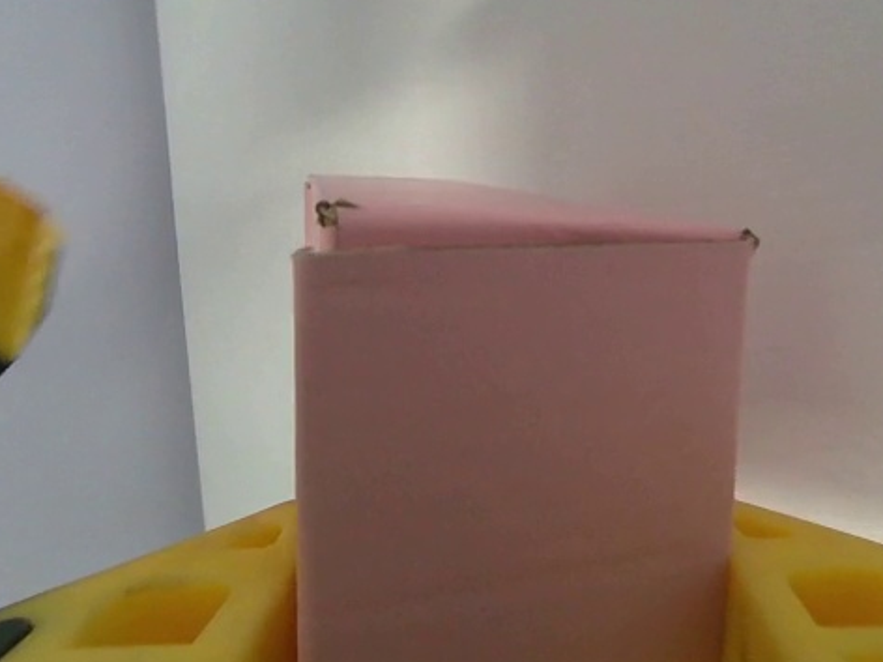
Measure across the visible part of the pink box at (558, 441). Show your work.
Actual size ≈ 4.0 cm
Endpoints: (298, 441), (734, 441)
Size in the image = 734 − 298 = 436 px
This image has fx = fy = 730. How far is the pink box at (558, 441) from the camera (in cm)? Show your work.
Distance = focal length × actual size ÷ size in the image = 730 × 4.0 ÷ 436 = 6.7 cm
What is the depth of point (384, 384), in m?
0.06
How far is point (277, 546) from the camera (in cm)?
7.7
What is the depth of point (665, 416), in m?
0.07
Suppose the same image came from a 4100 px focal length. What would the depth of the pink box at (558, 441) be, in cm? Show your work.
Distance = focal length × actual size ÷ size in the image = 4100 × 4.0 ÷ 436 = 37.6 cm
